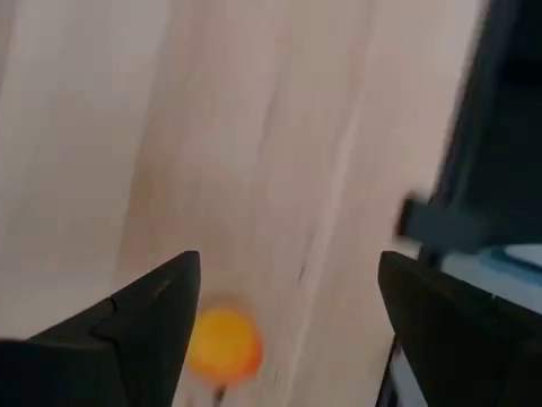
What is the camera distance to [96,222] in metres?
0.135

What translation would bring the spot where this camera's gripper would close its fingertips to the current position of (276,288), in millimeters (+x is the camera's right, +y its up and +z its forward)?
(-4, -20, 64)

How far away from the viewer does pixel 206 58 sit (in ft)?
0.476

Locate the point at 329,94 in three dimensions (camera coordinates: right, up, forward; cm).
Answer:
(2.7, 5.1, 17.1)

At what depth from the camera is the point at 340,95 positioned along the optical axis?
0.570 feet

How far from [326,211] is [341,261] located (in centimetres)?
2.8

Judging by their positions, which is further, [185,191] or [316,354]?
[316,354]

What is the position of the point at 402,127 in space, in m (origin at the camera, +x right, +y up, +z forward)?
(0.068, 0.040, 0.192)

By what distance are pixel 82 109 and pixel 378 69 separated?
135 millimetres

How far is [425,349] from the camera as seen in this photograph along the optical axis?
84mm

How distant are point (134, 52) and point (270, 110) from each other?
0.058 meters

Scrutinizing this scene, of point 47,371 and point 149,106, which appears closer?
point 47,371

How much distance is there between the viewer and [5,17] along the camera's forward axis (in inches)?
4.56

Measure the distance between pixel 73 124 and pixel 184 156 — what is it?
0.041m

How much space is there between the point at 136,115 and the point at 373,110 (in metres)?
0.112

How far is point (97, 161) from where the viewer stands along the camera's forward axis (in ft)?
0.437

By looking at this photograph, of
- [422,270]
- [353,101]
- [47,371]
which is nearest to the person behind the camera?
[47,371]

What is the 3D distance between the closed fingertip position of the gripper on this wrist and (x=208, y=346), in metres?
0.071

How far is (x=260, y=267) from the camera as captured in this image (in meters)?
0.169

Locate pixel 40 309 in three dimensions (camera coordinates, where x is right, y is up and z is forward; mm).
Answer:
(-82, -37, 125)

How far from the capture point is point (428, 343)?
83 millimetres

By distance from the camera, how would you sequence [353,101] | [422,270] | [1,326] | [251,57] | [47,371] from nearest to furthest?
[47,371], [422,270], [1,326], [251,57], [353,101]

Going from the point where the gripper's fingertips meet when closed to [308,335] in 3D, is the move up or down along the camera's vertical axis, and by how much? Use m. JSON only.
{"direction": "down", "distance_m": 0.047}

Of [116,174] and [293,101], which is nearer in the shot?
[116,174]

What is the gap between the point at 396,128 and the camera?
0.627 feet

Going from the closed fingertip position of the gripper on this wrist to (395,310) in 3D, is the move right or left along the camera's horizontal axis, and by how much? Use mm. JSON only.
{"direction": "right", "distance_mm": 26}

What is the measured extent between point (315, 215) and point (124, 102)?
97 mm
